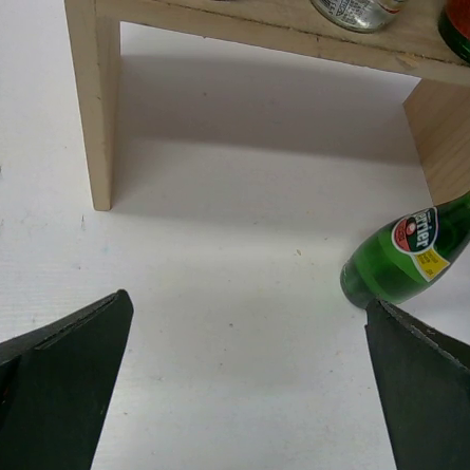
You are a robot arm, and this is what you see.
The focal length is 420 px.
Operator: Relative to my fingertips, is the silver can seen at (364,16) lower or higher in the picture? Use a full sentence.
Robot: The silver can seen at (364,16) is higher in the picture.
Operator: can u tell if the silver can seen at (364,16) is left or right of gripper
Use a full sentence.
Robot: To bring the tool in line with the silver can seen at (364,16), nudge it right.
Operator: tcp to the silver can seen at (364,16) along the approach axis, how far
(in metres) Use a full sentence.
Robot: The along-axis distance from the fingertips to the silver can seen at (364,16) works out to 0.170 metres.
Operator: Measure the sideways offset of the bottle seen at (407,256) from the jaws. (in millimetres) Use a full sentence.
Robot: The sideways correction needed to align the end effector with the bottle seen at (407,256) is 118 millimetres right.
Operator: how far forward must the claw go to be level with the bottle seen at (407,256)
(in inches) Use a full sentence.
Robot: The approach-axis offset between the TCP and the bottle seen at (407,256) is 5.1 inches.
